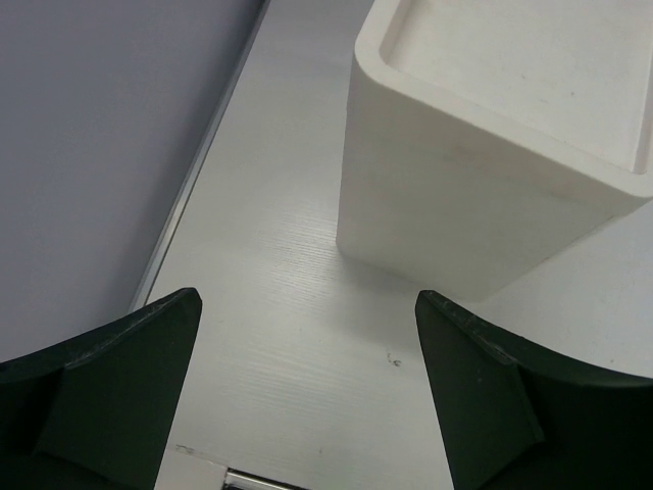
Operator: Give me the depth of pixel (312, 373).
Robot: 41.6cm
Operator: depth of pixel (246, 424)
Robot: 39.8cm
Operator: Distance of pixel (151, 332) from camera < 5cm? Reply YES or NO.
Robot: NO
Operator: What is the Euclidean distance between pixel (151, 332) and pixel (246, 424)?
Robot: 32.8cm
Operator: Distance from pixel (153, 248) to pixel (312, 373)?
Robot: 26.9cm
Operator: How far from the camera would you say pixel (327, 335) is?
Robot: 42.9cm
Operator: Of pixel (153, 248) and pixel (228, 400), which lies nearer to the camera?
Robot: pixel (228, 400)
